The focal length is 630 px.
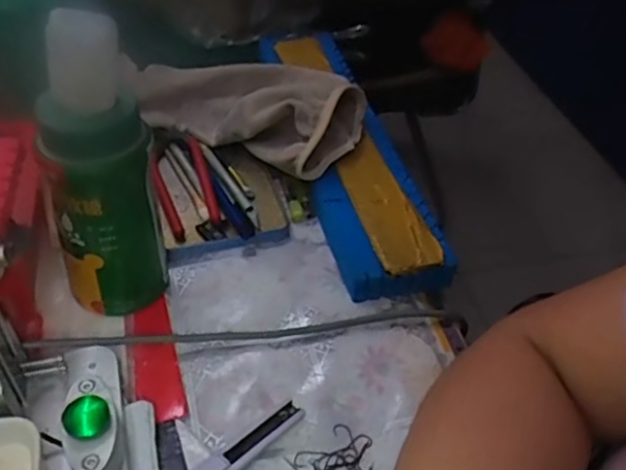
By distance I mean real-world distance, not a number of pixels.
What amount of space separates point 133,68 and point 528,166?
2.960 ft

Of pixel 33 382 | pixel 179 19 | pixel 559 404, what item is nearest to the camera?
pixel 559 404

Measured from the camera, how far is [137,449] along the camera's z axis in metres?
0.351

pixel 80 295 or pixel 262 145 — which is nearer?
pixel 80 295

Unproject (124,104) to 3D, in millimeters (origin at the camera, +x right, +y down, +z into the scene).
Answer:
(-106, -73, 356)

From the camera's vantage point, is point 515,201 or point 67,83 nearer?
point 67,83

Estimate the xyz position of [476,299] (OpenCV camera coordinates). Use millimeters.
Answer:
(320, 127, 1231)

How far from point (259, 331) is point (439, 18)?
633 mm

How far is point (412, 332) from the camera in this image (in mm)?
431

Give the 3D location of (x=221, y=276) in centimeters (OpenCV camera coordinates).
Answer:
(-6.6, 3.0, 45.8)

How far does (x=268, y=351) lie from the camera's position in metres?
0.417

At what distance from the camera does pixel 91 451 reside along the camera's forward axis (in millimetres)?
316

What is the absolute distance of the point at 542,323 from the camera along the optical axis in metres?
0.329

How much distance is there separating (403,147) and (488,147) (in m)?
0.178

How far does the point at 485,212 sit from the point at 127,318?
1.022 m

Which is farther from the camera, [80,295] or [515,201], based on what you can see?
[515,201]

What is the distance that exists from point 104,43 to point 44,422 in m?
0.210

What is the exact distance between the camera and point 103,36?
32.7 cm

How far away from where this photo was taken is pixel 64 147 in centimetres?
34.4

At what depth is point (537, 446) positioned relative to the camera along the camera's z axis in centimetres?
28.2

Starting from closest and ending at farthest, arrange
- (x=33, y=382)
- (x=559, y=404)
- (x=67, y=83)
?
1. (x=559, y=404)
2. (x=67, y=83)
3. (x=33, y=382)

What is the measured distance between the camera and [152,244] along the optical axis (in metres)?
0.414

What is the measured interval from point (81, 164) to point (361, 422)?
224mm
